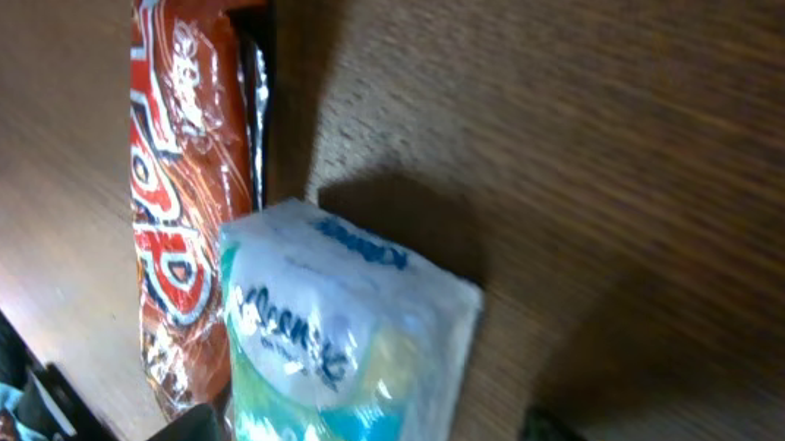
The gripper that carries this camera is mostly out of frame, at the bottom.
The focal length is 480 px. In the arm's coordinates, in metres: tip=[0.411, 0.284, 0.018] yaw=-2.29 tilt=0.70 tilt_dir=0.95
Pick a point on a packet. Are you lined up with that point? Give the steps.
Packet: pixel (349, 317)
Where the gripper would land if it went straight down: (365, 430)
Error right in the picture ≈ -0.002 m
Error up in the picture ≈ 0.027 m
Picture right, in the arm's axes = (cos(yaw), sin(yaw)) = (cos(-2.29), sin(-2.29)) = (-0.659, -0.752)
Picture up, in the arm's axes = (-sin(yaw), cos(yaw)) = (0.752, -0.659)
Move = error right · picture right + error up · picture up = -0.002 · (-0.659, -0.752) + 0.027 · (0.752, -0.659) = (0.022, -0.016) m
New position = tip + move = (0.411, 0.284) + (0.022, -0.016) = (0.433, 0.268) m
Distance to move = √(0.022² + (-0.016)²) = 0.027 m
Lined up (within 0.02 m)? 0.027 ≥ 0.02, so no
